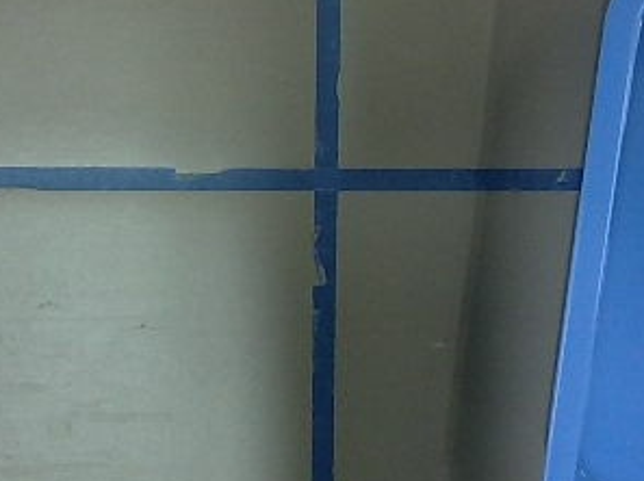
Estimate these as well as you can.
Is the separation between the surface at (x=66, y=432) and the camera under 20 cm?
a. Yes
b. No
b

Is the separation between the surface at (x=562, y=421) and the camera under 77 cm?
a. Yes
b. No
a

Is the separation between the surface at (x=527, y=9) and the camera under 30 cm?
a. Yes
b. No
b

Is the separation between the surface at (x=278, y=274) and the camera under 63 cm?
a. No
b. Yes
b

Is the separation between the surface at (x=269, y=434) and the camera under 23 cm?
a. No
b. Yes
a

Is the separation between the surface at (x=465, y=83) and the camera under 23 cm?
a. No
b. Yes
a

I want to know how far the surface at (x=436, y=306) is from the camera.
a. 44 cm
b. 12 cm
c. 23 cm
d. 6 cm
a

